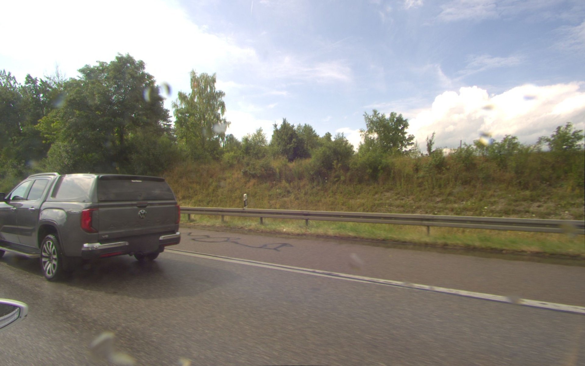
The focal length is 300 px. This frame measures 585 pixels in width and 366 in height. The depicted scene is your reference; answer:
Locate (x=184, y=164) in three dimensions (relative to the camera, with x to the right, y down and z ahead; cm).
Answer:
(-924, -197, 2555)

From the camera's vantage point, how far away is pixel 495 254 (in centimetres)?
724

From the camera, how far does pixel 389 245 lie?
28.1 feet

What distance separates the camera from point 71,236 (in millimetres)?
4658

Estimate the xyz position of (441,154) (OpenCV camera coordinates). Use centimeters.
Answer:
(865, -191, 1738)

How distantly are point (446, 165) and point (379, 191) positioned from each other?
3780mm

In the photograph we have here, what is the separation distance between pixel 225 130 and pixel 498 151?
43365 millimetres

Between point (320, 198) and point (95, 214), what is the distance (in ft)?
44.1

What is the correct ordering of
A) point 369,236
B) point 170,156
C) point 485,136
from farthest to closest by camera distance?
point 170,156
point 485,136
point 369,236

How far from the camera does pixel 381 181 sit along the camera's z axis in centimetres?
1687

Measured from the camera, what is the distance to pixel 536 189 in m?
13.2

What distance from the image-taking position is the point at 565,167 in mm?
13426

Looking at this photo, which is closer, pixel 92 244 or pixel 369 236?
pixel 92 244

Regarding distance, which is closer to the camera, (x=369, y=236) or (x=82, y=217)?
(x=82, y=217)

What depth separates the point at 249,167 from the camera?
22.9 m

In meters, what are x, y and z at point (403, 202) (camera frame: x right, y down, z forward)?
(5.56, 0.64, 14.97)

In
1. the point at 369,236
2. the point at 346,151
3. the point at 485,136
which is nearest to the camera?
the point at 369,236

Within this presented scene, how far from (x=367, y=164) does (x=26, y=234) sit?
15.1 meters

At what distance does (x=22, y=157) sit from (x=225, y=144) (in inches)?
1090

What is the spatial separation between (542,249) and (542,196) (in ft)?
24.0

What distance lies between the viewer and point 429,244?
8.00 m

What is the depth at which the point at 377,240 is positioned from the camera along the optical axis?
8.72 metres

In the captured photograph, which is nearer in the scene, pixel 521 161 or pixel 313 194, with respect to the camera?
pixel 521 161
